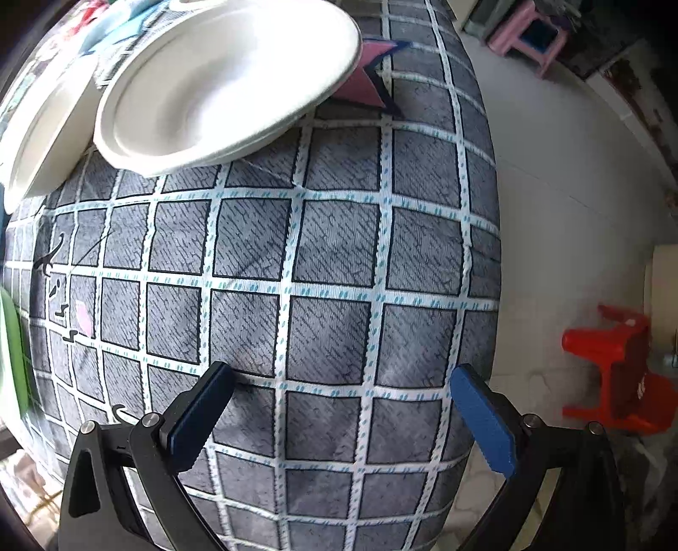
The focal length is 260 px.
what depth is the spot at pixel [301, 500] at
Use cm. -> The spot at pixel [301, 500] sits about 18.0 centimetres away.
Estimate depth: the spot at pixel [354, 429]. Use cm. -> About 18.7 centimetres from the camera.
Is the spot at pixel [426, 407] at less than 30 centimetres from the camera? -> Yes.
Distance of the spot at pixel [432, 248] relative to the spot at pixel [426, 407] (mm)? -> 124 millimetres or so.
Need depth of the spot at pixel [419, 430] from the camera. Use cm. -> About 18.7 centimetres.
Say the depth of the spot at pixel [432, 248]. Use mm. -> Its depth is about 184 millimetres.
